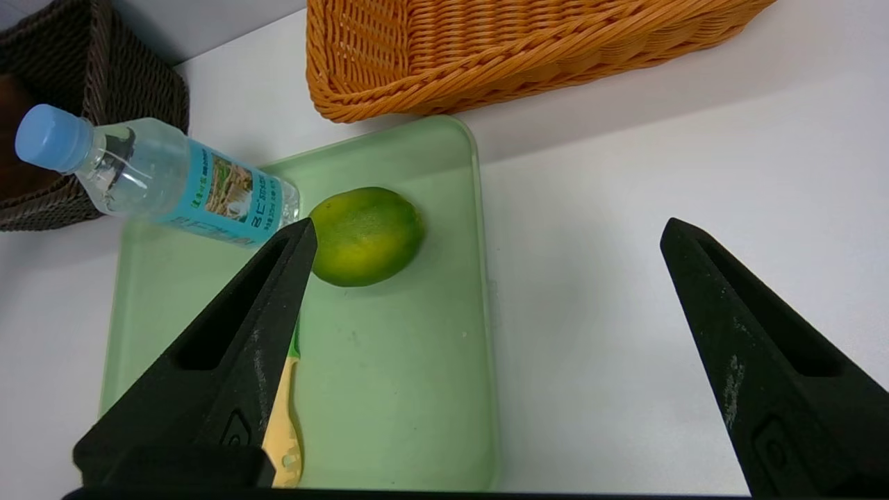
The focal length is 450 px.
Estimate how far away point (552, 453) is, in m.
0.264
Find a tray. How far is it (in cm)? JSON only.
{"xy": [396, 403], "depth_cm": 30.9}
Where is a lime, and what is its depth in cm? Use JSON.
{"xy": [369, 223], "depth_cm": 28.5}
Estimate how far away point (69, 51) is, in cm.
45.2
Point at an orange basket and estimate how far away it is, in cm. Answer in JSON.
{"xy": [408, 56], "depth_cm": 35.7}
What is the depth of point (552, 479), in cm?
26.0
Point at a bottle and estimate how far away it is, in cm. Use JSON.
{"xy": [155, 178], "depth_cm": 26.8}
